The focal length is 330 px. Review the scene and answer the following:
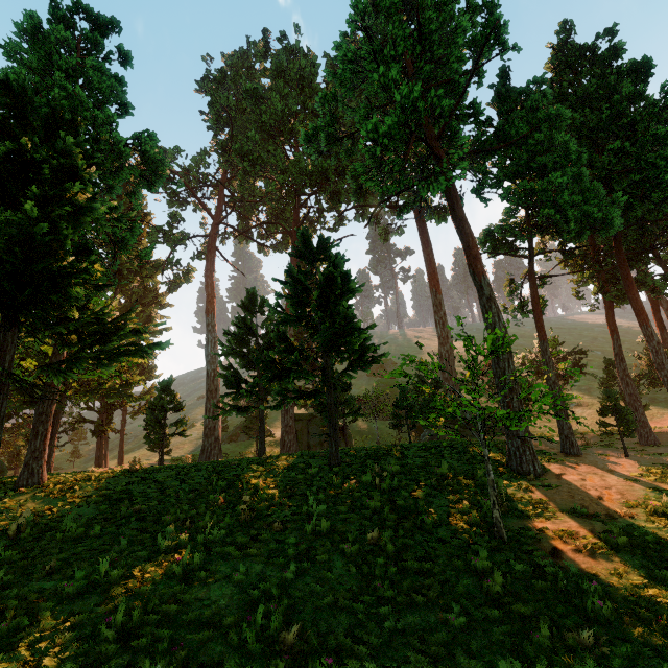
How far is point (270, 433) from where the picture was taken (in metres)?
34.3

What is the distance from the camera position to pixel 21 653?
17.0ft

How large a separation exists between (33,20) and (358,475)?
77.1ft

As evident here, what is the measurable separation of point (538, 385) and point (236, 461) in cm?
1318

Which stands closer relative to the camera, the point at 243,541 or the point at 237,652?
the point at 237,652

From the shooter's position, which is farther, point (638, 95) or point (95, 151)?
point (638, 95)

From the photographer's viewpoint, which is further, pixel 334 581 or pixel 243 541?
pixel 243 541

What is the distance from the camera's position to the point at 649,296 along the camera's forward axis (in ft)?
99.6

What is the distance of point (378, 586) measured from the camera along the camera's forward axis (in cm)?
639

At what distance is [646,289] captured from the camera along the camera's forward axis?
25641 mm

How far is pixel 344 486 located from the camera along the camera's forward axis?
1158cm

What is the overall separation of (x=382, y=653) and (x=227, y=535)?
4882 mm

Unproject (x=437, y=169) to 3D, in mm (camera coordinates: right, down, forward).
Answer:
(4766, -7544, 15328)

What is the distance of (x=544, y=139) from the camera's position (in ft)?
61.0

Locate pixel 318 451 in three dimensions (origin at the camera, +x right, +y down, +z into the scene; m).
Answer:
(-0.79, 6.13, 17.44)

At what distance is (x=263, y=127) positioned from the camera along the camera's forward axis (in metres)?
34.2

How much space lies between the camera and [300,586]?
22.1ft

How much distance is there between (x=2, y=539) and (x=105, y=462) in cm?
3063

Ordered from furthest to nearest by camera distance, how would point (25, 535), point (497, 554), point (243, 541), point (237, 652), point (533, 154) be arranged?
point (533, 154) → point (25, 535) → point (243, 541) → point (497, 554) → point (237, 652)

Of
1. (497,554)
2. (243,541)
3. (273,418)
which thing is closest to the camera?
(497,554)

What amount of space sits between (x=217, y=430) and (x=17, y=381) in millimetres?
21248

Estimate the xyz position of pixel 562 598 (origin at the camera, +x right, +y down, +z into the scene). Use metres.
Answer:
(4.18, 4.85, 6.12)

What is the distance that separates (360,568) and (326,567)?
772 millimetres
